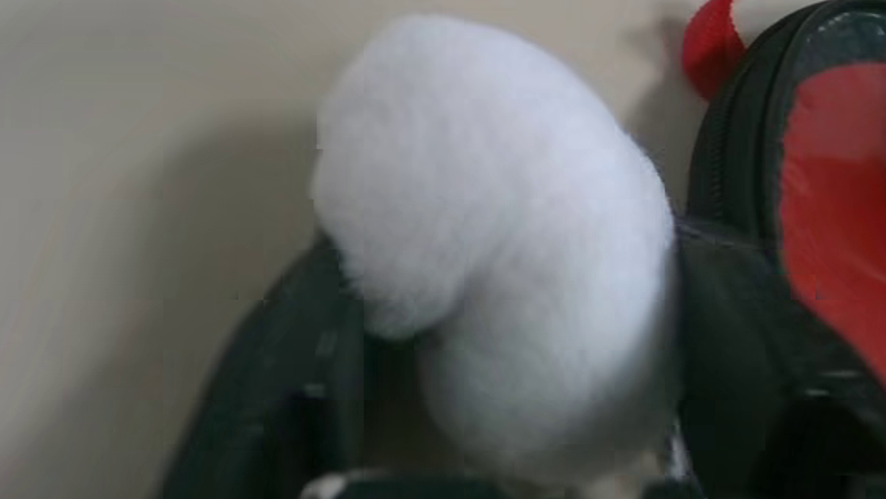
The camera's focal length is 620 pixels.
Question: How long is the white plush charm at its longest point?
Answer: Roughly 2.6 inches

Question: Check whether the width of the white plush charm is under 3 inches.
Answer: Yes

Question: how far away is the white plush charm from the camera in this shot
Answer: Roughly 2.9 inches

